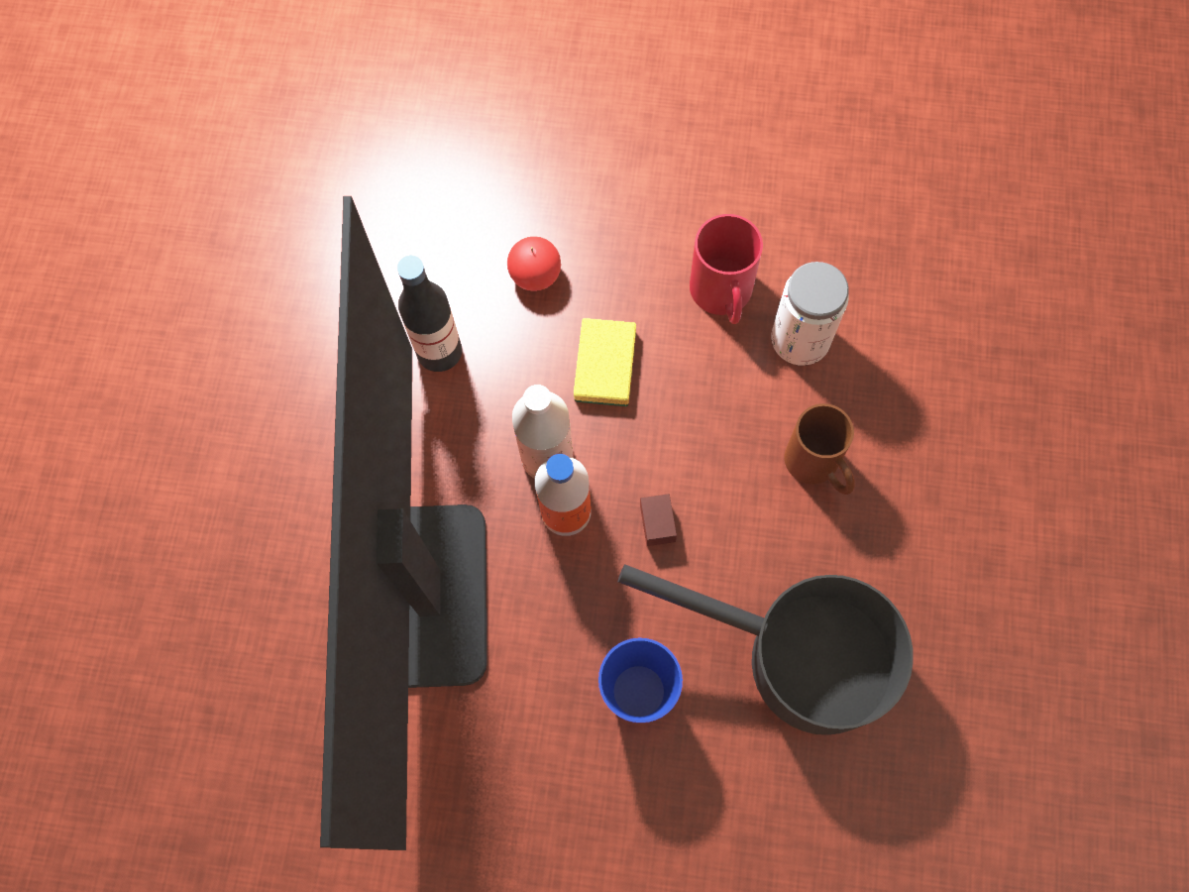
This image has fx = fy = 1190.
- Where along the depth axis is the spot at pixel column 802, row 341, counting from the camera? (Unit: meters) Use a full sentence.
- The depth of the spot at pixel column 802, row 341 is 1.46 metres.
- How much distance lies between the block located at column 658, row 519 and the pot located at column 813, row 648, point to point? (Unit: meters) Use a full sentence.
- The 3D distance between the block located at column 658, row 519 and the pot located at column 813, row 648 comes to 0.24 metres.
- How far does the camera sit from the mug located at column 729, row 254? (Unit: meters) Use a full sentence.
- The camera is separated from the mug located at column 729, row 254 by 1.56 metres.
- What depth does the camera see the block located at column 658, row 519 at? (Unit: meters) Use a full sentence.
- The block located at column 658, row 519 sits 1.43 metres from the camera.
